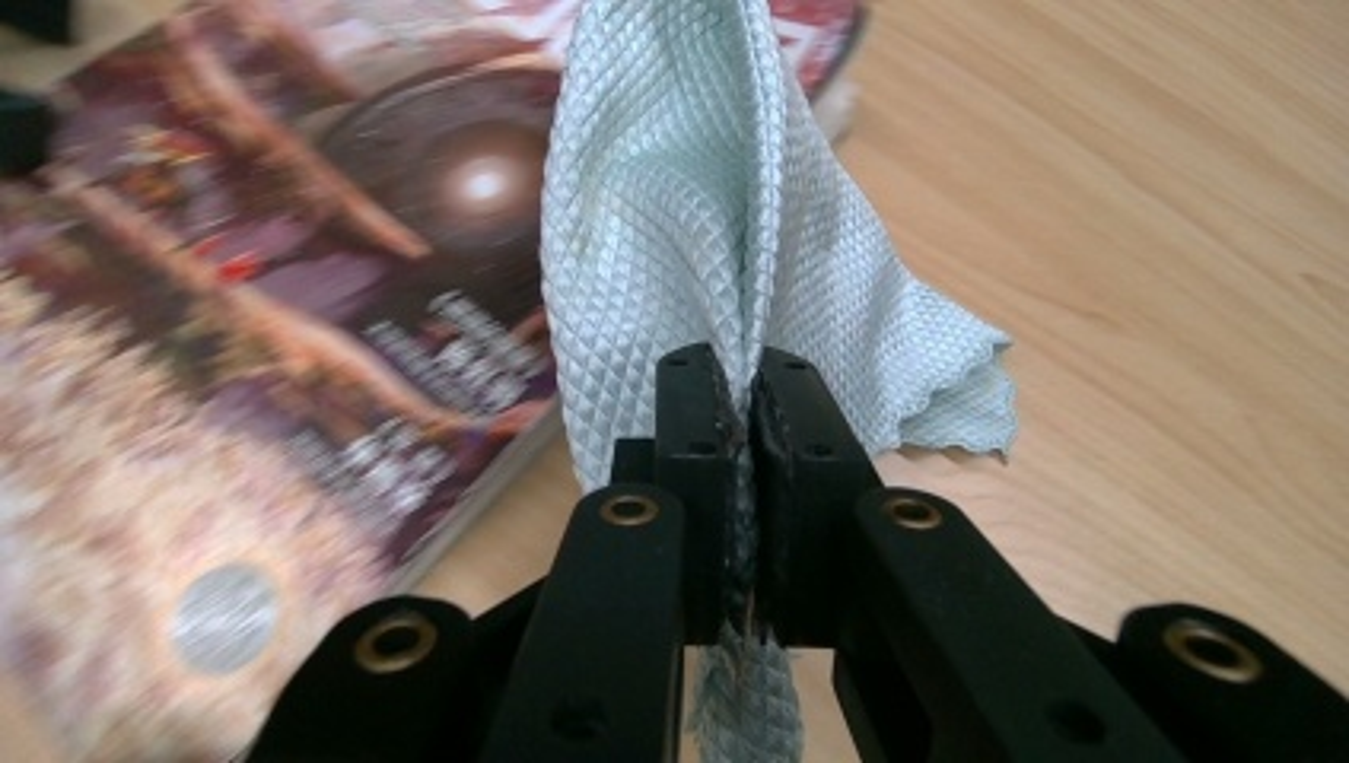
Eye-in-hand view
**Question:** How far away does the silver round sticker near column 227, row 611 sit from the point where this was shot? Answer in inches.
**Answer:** 6.4 in

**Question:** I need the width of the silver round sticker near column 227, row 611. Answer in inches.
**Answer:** 0.9 in

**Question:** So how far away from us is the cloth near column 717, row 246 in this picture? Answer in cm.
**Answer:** 10.8 cm

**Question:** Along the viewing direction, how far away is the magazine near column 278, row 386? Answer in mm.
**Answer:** 179 mm

